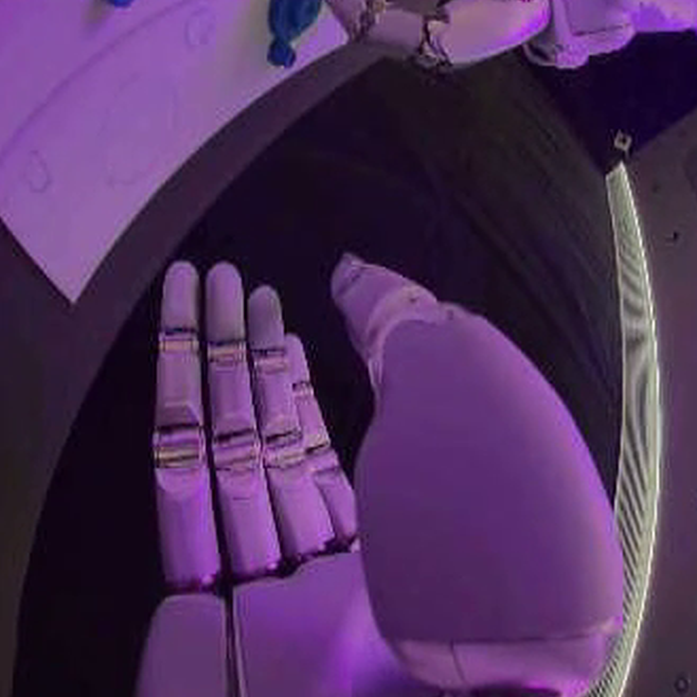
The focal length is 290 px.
- pixel 590,409 depth estimate: 104.4cm
- pixel 176,200 depth estimate: 22.0cm
- pixel 600,382 depth estimate: 113.4cm
- pixel 590,376 depth estimate: 108.2cm
- pixel 147,261 depth estimate: 22.3cm
- pixel 592,412 depth estimate: 105.2cm
- pixel 240,143 depth estimate: 26.4cm
